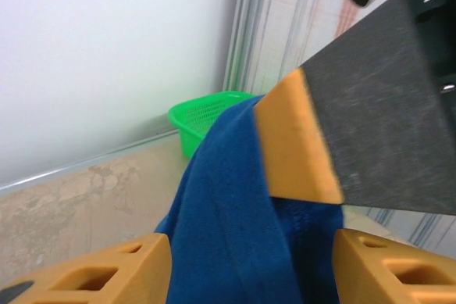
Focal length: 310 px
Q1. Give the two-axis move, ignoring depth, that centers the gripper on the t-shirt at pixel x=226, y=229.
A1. 0.007 metres to the left; 0.007 metres up

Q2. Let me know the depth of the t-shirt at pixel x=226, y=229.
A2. approx. 0.090 metres

